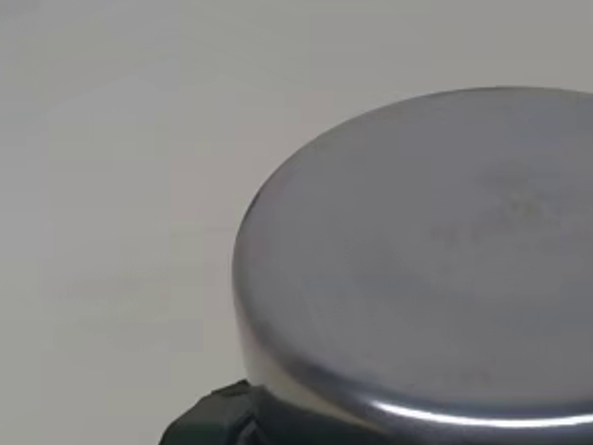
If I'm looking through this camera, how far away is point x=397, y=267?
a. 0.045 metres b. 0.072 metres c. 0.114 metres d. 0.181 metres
b.
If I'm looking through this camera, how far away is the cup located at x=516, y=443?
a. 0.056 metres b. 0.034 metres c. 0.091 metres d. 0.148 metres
a.
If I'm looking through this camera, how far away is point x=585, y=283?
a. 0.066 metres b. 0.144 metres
a.
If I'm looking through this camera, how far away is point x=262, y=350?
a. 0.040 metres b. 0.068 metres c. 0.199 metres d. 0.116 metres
b.
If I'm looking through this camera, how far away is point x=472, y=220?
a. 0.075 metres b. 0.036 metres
a.
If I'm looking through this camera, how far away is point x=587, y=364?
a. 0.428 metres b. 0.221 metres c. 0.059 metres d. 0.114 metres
c.
